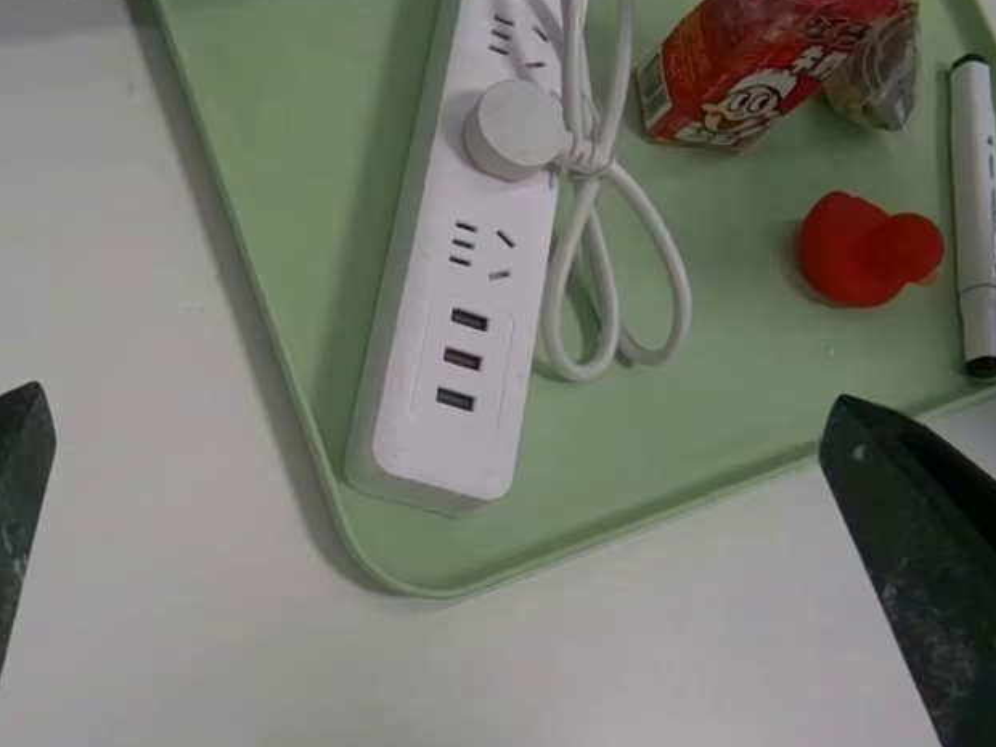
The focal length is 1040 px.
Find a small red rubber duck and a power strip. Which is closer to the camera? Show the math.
Small red rubber duck: pixel (868, 251), depth ≈ 40.2 cm
Power strip: pixel (468, 256), depth ≈ 34.1 cm
Depths: 34.1 < 40.2
Closer to the camera: power strip
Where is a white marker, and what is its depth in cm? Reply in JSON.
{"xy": [975, 159], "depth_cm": 44.9}
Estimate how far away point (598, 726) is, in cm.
35.5
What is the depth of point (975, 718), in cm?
9.6
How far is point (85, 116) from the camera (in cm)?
35.0
